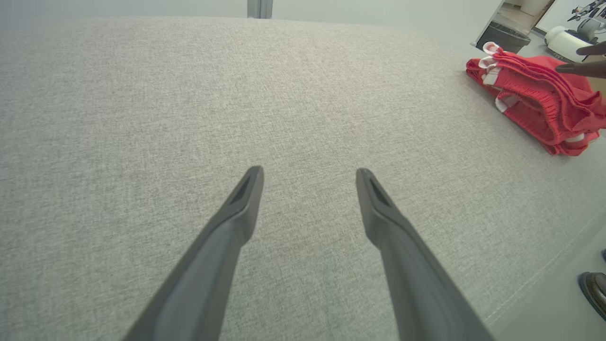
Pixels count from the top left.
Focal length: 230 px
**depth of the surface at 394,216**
7.6 centimeters

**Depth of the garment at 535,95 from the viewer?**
25.9 centimeters

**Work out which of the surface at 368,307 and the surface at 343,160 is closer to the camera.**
the surface at 368,307

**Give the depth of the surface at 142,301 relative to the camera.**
11.1 centimeters

